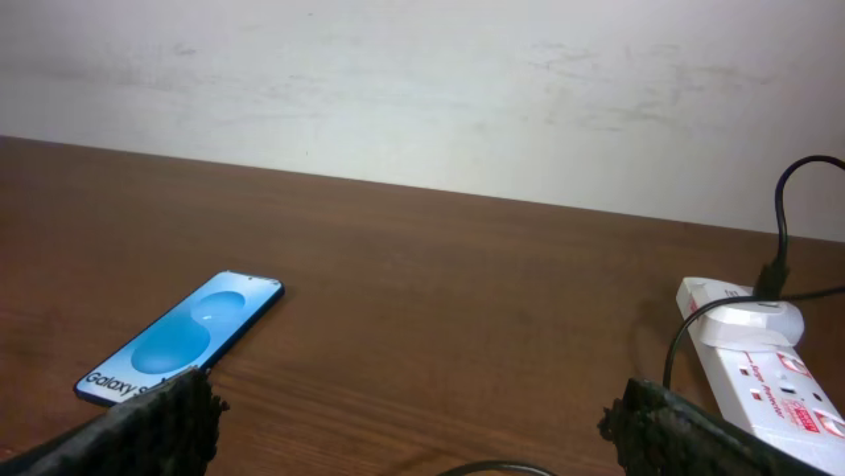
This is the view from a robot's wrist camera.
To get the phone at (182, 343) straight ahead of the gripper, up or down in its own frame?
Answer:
Go down.
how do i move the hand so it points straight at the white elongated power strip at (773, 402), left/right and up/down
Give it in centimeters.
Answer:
I'd say 23.0cm right and 14.2cm down.
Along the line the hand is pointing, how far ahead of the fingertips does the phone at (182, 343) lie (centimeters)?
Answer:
About 19.7cm along the axis.
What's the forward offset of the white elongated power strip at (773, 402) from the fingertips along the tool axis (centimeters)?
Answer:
13.7cm forward.
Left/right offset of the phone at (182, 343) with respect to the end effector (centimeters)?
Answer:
About 18.7cm left.
